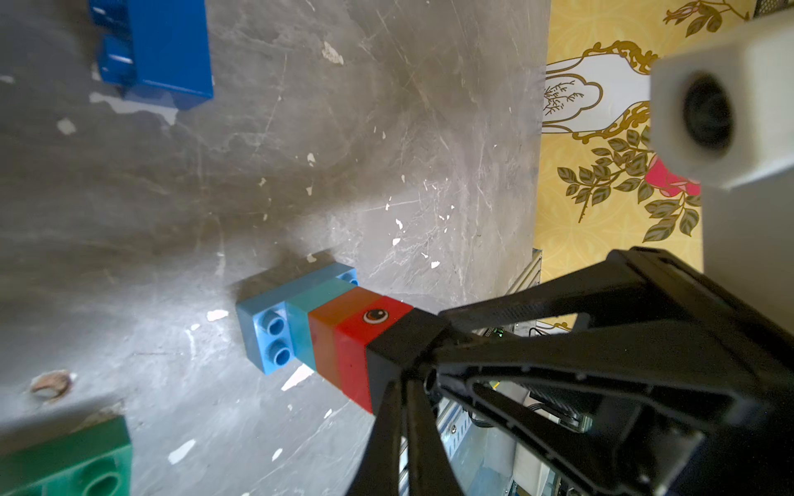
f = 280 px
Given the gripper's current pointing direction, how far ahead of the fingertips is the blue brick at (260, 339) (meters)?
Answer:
0.035 meters
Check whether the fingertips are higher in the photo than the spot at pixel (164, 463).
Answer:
Yes
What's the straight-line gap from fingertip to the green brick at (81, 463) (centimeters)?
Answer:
10.5 centimeters
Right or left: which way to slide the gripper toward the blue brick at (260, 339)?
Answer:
Left
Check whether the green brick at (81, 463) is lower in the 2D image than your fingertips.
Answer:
Yes
